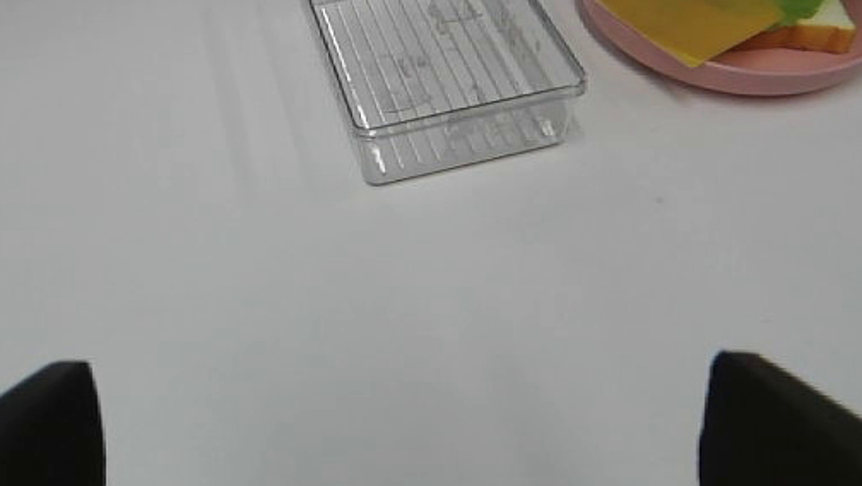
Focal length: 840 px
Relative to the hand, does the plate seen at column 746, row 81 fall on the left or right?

right

